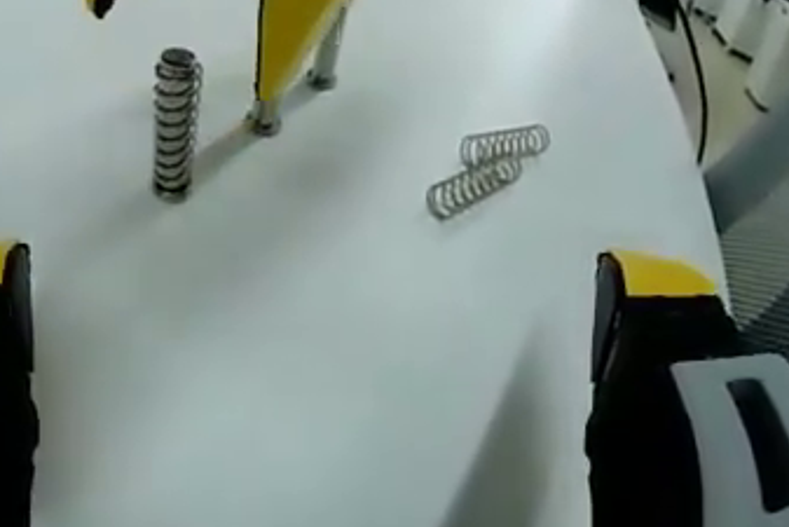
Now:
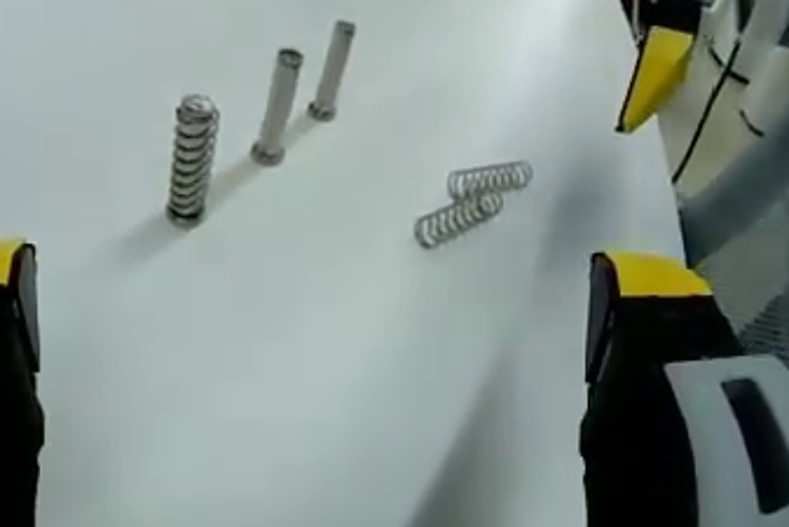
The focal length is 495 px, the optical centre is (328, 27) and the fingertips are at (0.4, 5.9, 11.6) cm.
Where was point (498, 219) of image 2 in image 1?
[517, 187]
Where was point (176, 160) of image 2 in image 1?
[158, 126]
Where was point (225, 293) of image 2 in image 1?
[217, 272]
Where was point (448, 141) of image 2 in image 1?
[456, 108]
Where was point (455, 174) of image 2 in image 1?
[468, 139]
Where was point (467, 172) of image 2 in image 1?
[480, 136]
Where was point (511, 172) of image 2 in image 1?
[527, 136]
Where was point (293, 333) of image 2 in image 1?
[294, 316]
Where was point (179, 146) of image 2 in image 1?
[160, 108]
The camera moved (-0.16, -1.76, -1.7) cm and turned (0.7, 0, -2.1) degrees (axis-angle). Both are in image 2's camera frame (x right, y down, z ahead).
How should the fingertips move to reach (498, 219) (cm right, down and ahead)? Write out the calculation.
Match in image 1: (517, 187)
Lens distortion: too large to triangulate
Estimated depth ≈ 23.2 cm
Right of the camera ≈ 8.8 cm
Down from the camera ≈ 10.0 cm
Offset = (right, down, depth) - fingertips = (8.8, 10.0, 23.2) - (0.4, 5.9, 11.6) = (8.4, 4.1, 11.6) cm
Between the fingers? no
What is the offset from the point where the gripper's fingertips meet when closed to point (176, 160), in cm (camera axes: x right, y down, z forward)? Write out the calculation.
Match in image 1: (158, 126)
Lens distortion: too large to triangulate
Estimated depth ≈ 17.3 cm
Right of the camera ≈ -5.6 cm
Down from the camera ≈ 4.9 cm
Offset = (right, down, depth) - fingertips = (-5.6, 4.9, 17.3) - (0.4, 5.9, 11.6) = (-6.0, -1.0, 5.7) cm
Between the fingers? no
